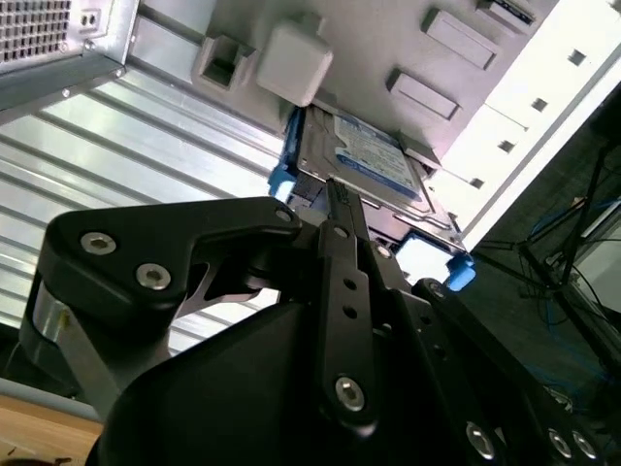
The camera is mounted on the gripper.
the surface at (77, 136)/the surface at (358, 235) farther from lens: The surface at (77, 136).
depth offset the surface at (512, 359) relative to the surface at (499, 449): 0.035 m.
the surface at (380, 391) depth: 0.068 m.
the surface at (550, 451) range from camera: 0.073 m.
